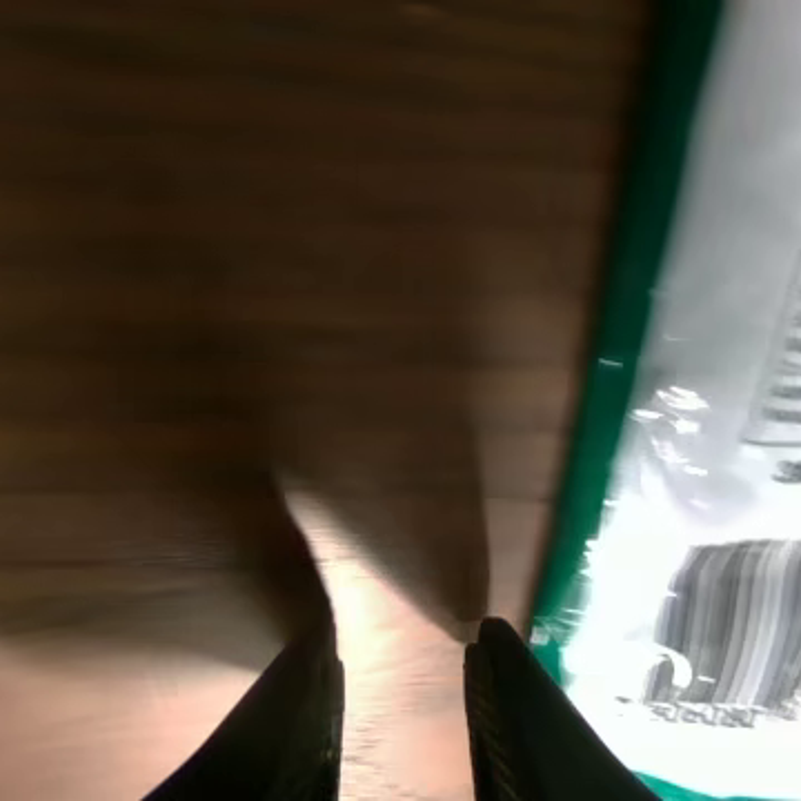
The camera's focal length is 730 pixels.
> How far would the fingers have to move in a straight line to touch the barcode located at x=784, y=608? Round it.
6 cm
